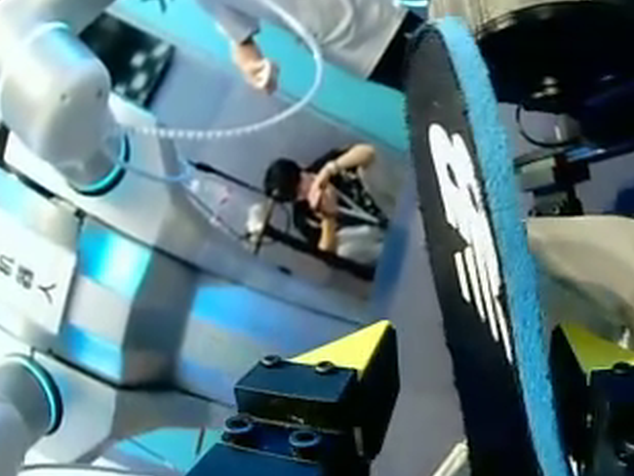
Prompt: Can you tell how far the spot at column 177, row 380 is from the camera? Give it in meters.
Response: 0.720 meters

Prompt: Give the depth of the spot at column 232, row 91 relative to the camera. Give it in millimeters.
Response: 2284 millimeters

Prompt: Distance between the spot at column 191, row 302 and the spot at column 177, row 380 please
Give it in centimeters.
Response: 14.6 centimeters

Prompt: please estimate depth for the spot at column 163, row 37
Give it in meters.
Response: 2.210 meters

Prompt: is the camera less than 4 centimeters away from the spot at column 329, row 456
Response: no

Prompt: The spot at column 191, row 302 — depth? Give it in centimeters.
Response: 72.1 centimeters

